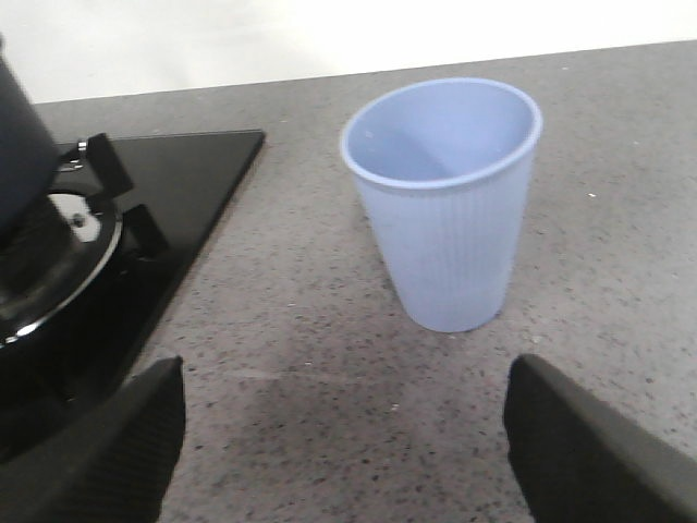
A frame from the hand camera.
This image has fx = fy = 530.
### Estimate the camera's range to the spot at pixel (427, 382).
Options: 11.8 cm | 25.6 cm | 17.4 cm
25.6 cm

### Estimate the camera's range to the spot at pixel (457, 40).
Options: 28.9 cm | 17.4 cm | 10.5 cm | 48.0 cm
48.0 cm

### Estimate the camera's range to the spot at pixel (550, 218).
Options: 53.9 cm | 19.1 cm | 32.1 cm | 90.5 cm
32.1 cm

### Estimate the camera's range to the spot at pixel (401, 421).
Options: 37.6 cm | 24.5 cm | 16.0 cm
24.5 cm

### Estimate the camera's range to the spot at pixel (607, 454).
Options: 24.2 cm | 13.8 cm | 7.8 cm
7.8 cm

